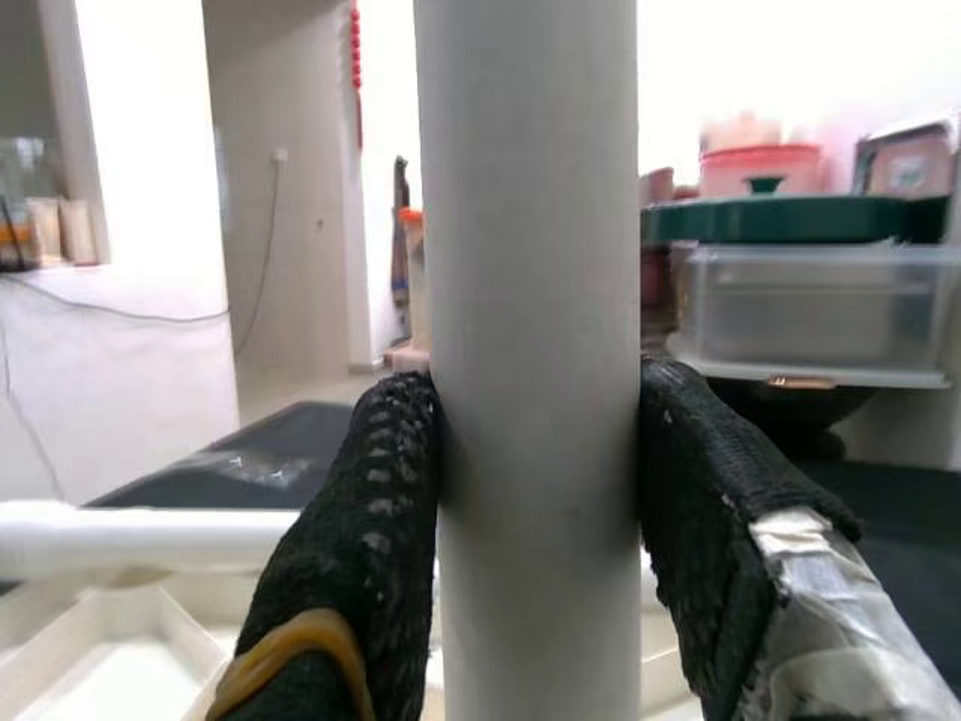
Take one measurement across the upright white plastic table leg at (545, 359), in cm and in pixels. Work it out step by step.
Actual size ≈ 3.0 cm
Edge pixels: (433, 361), (639, 358)
Size in the image = √((639 − 433)² + (361 − 358)²) = 206 px
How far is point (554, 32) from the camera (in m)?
0.07
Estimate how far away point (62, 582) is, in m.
0.32
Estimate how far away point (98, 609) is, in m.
0.31
